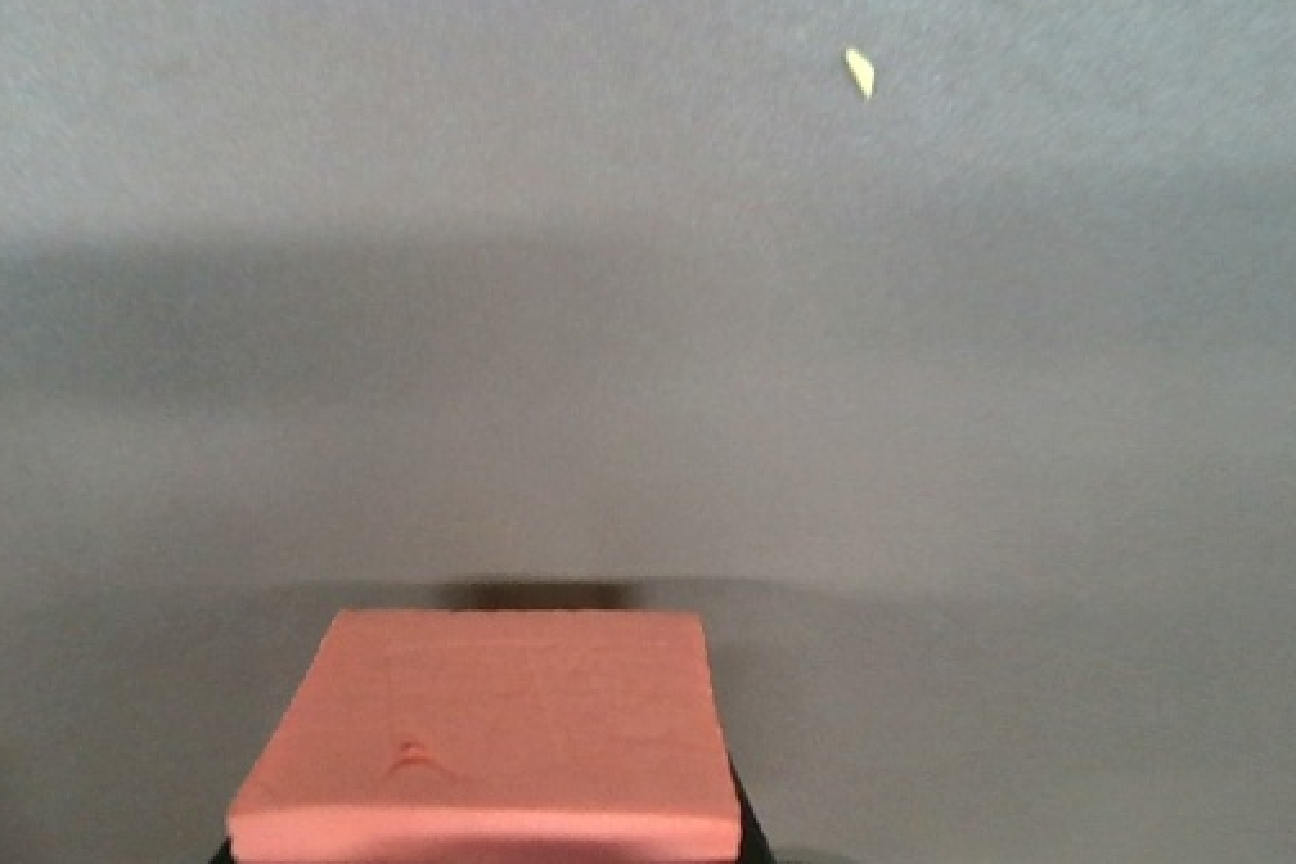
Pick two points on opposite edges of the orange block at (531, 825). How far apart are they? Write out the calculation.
Actual span ≈ 6.0 cm
Opposite edges: (230, 825), (739, 825)
Span in the image = 739 - 230 = 509 px
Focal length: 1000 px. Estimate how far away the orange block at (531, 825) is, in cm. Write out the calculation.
Depth = focal length * actual span / span in the image = 1000 * 6.0 / 509 = 11.8 cm
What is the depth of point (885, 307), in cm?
17.7
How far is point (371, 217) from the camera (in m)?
0.175
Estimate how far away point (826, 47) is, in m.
0.166
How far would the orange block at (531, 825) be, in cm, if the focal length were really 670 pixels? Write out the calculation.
Depth = focal length * actual span / span in the image = 670 * 6.0 / 509 = 7.9 cm
